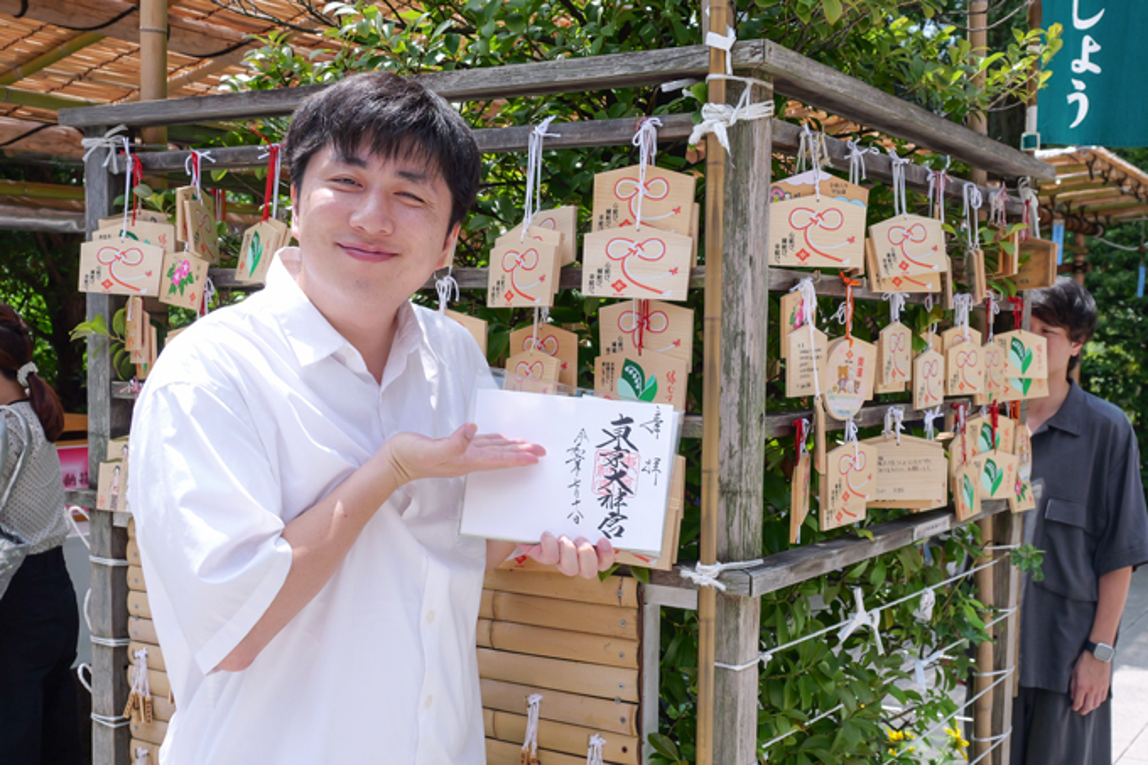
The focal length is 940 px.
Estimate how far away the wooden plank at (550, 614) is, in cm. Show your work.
Opposite edges: (480, 604), (640, 624)
Real size ≈ 35.3 cm
Apparent size = sqrt((640 - 480)^2 + (624 - 604)^2) = 161 px
Depth = focal length * real size / apparent size = 940 * 35.3 / 161 = 206.1 cm
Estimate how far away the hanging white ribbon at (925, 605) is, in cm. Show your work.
Opposite edges: (931, 587), (917, 621)
Real size ≈ 9.7 cm
Apparent size = sqrt((931 - 917)^2 + (621 - 587)^2) = 37 px
Depth = focal length * real size / apparent size = 940 * 9.7 / 37 = 246.4 cm
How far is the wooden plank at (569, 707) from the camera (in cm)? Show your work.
Opposite edges: (481, 691), (636, 720)
Real size ≈ 34.7 cm
Apparent size = sqrt((636 - 481)^2 + (720 - 691)^2) = 158 px
Depth = focal length * real size / apparent size = 940 * 34.7 / 158 = 206.4 cm
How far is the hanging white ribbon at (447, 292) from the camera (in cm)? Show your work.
Opposite edges: (450, 265), (441, 314)
Real size ≈ 11.5 cm
Apparent size = sqrt((450 - 441)^2 + (314 - 265)^2) = 50 px
Depth = focal length * real size / apparent size = 940 * 11.5 / 50 = 216.2 cm
